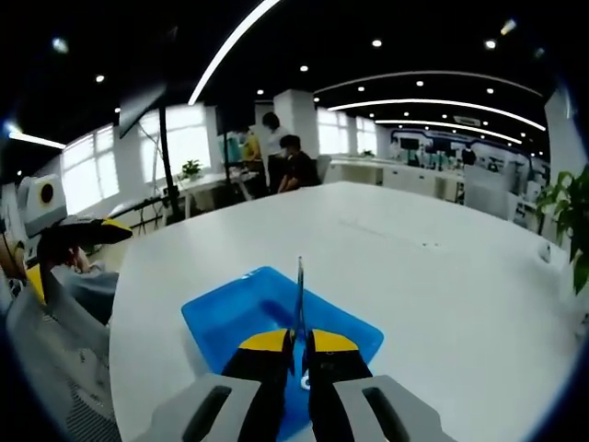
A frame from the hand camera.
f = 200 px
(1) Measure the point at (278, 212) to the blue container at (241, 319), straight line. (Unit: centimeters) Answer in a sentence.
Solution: The vector from the point at (278, 212) to the blue container at (241, 319) has a length of 45 cm.
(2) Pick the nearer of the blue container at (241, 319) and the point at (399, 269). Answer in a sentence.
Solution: Weighing the blue container at (241, 319) against the point at (399, 269) for camera distance, the nearer is the blue container at (241, 319).
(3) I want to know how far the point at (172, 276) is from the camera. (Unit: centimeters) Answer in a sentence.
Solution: Along the camera's viewing axis, the point at (172, 276) is 32 cm out.
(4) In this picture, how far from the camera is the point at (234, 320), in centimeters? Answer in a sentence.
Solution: In camera coordinates, the point at (234, 320) has a depth of 22 cm.
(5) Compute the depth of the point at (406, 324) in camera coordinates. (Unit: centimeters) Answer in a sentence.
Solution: The distance from the camera to the point at (406, 324) is 20 cm.
